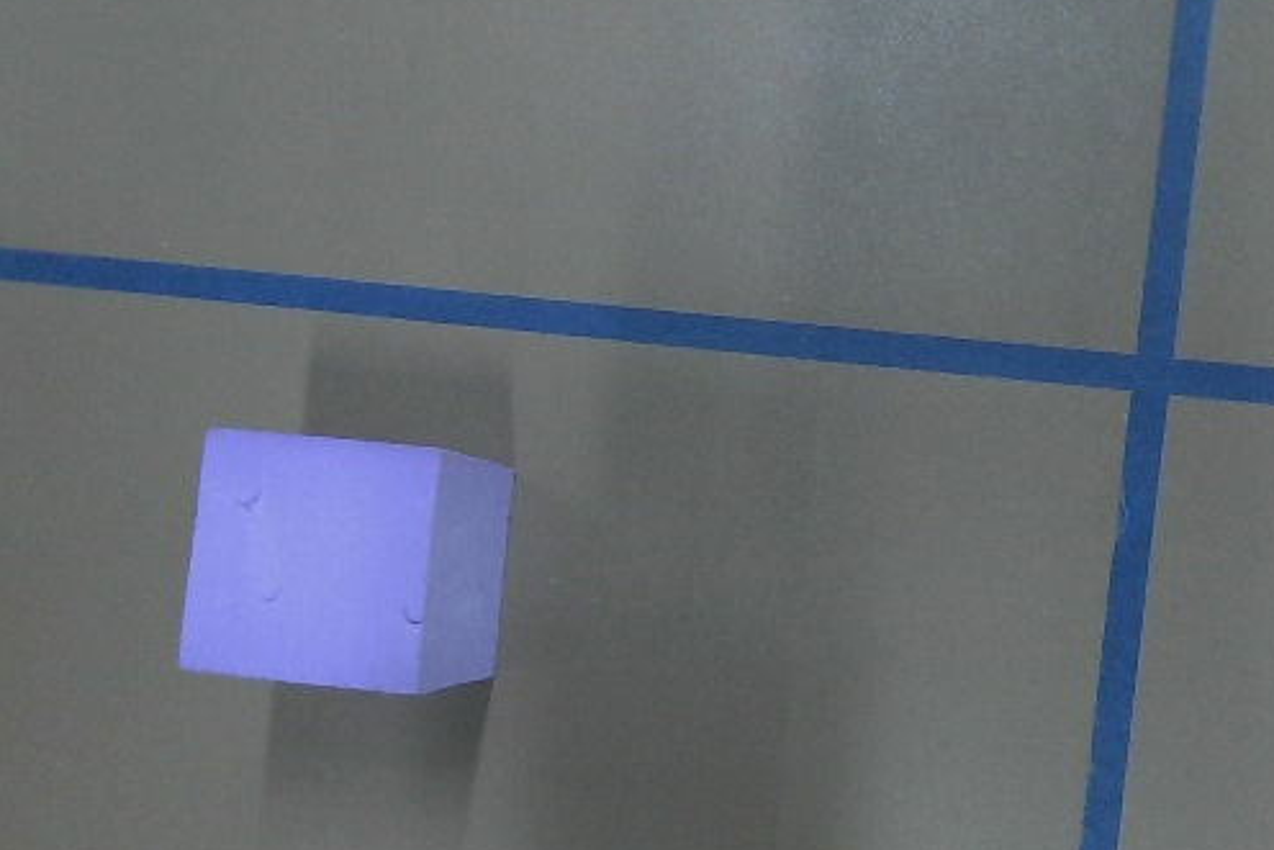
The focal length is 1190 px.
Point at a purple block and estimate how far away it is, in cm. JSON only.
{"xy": [350, 555], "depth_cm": 28.6}
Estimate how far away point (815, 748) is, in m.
0.332
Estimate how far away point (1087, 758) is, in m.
0.324
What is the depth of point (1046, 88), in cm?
33.4
